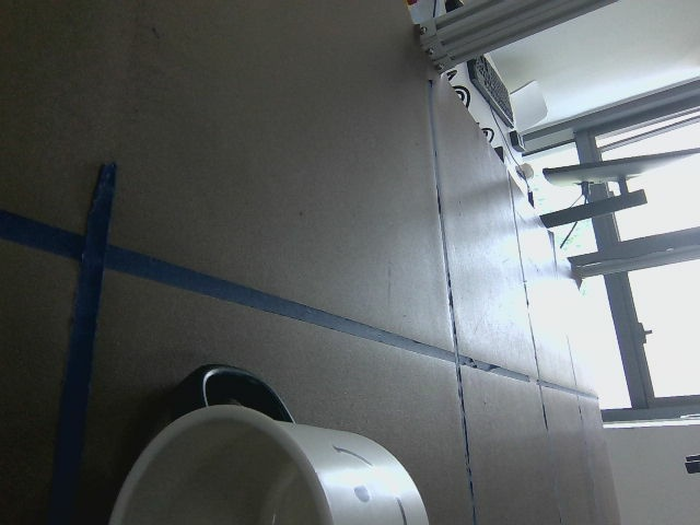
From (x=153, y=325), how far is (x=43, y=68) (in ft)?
0.36

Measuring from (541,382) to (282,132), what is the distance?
0.69 m

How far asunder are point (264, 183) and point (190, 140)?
55 mm

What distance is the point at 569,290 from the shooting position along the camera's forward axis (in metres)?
1.29

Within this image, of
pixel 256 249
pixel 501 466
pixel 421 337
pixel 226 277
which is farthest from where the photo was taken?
pixel 501 466

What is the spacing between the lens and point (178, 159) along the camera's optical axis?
0.25 meters

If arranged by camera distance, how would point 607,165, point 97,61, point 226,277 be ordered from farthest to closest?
point 607,165, point 226,277, point 97,61

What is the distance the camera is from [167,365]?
21.8 centimetres

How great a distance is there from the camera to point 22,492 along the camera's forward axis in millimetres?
161

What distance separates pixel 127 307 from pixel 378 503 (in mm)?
124

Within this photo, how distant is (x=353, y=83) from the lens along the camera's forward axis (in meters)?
0.43

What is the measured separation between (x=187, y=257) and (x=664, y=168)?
1.18 m

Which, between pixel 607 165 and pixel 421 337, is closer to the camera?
pixel 421 337

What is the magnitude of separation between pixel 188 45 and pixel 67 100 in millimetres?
88

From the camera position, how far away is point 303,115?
0.35 meters

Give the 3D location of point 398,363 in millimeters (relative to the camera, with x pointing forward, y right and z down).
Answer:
(406, 39, 79)

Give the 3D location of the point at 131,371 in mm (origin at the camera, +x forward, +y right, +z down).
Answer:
(203, -87, 43)

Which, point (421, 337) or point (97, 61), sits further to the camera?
point (421, 337)

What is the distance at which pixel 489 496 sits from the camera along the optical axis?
52.7 cm

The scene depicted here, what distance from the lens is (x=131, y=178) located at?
0.22 m

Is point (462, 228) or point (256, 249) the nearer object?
point (256, 249)

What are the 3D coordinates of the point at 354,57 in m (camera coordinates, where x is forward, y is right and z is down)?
(0.444, 0.004, -0.181)

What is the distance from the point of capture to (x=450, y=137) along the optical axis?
64.9cm
